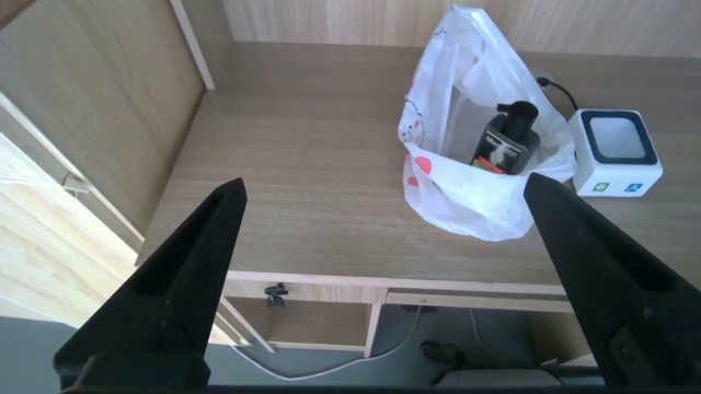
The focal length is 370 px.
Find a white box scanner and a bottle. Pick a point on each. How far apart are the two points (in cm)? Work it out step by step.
White box scanner: pixel (619, 165), depth ≈ 46.4 cm
Bottle: pixel (509, 142), depth ≈ 43.0 cm
Gap across the image ≈ 15.8 cm
Depth gap = 46.4 - 43.0 = 3.4 cm
Straight-line distance = sqrt(gap across the image^2 + depth gap^2) = sqrt(15.8^2 + 3.4^2) = 16.2 cm
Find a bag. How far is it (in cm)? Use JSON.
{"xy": [473, 76], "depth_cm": 57.7}
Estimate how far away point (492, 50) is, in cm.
53.8
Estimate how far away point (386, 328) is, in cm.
108.7
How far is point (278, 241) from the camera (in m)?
0.458
